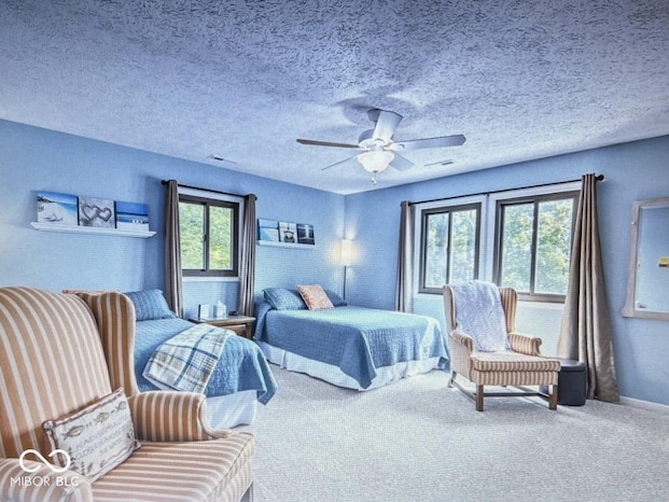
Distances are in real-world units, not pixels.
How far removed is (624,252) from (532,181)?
44.7 inches

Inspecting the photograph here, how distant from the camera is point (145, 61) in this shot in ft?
7.16

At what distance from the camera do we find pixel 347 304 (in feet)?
18.6

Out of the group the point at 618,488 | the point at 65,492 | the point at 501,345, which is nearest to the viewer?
the point at 65,492

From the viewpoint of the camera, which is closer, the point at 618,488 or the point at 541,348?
the point at 618,488

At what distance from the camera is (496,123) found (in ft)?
9.72

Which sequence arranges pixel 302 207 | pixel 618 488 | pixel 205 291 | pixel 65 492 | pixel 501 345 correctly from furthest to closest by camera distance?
1. pixel 302 207
2. pixel 205 291
3. pixel 501 345
4. pixel 618 488
5. pixel 65 492

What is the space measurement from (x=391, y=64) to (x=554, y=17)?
82 cm

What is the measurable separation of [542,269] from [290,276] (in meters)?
3.28

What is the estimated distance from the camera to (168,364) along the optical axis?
2.46 meters

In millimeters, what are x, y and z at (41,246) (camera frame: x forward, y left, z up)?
(3435, 2792, 47)

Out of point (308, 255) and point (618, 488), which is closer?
point (618, 488)

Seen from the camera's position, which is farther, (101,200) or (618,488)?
(101,200)

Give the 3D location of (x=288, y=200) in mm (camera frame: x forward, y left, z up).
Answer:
(5342, 688, 748)

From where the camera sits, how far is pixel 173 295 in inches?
158

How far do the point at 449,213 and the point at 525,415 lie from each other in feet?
8.63

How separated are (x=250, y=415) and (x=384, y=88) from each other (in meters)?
2.55

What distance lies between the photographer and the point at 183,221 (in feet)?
14.3

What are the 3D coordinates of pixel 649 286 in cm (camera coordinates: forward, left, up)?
(321, -285, -32)

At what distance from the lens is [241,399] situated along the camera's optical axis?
2719 mm

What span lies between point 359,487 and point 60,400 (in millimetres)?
1496

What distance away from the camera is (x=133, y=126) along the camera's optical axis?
330cm

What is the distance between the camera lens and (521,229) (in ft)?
13.5
